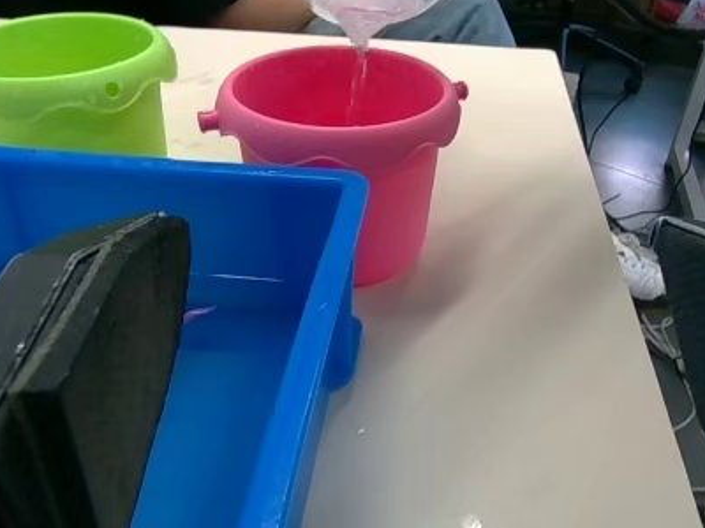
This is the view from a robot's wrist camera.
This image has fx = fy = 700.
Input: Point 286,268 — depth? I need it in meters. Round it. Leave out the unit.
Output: 0.30
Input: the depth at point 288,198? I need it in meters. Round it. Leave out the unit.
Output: 0.28
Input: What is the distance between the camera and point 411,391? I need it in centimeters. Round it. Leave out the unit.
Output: 29
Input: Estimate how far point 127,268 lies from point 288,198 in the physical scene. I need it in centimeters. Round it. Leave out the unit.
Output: 21
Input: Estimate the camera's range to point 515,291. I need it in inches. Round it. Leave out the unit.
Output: 14
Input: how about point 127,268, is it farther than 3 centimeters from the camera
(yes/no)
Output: Yes
